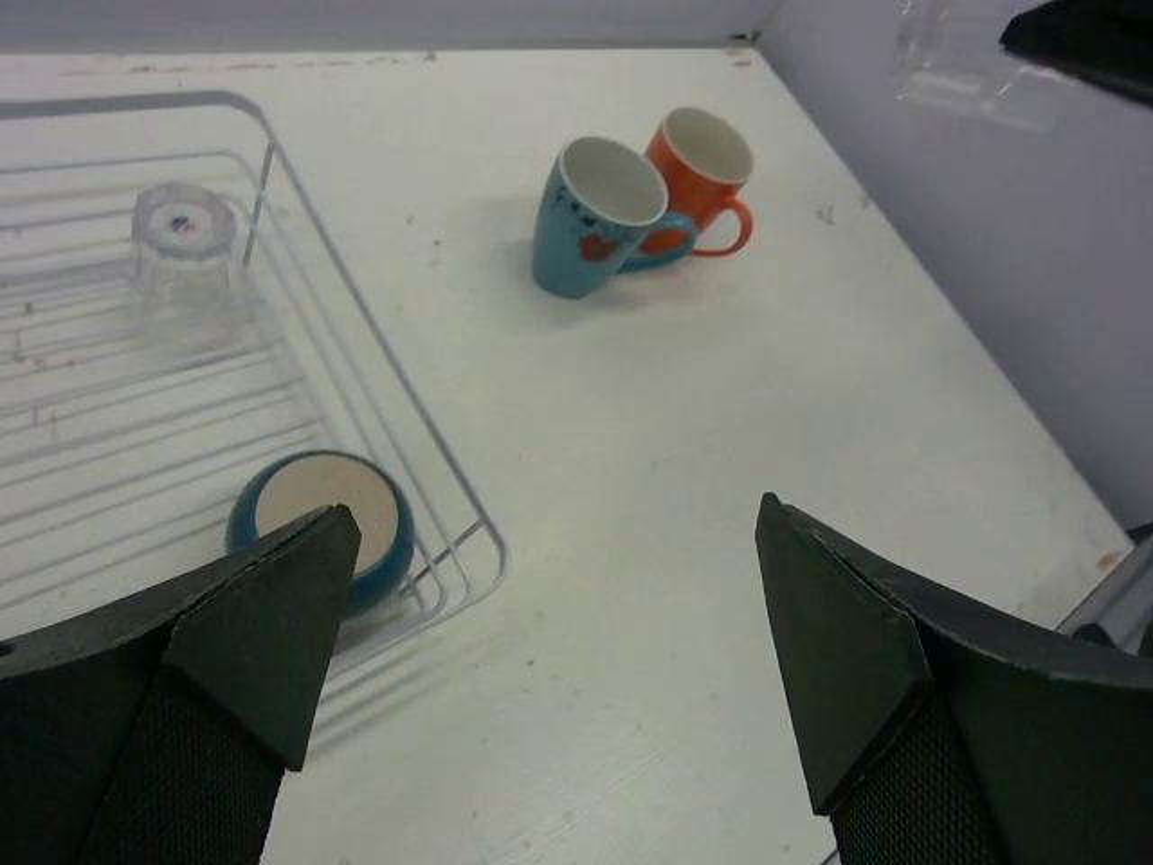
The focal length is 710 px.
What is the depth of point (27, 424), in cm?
37.0
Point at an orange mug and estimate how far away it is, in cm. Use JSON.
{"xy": [703, 157], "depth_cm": 57.6}
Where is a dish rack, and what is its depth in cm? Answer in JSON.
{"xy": [134, 442], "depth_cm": 38.6}
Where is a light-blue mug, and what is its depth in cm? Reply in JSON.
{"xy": [599, 181], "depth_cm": 50.8}
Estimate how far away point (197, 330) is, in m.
0.429
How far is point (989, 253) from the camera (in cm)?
76.9
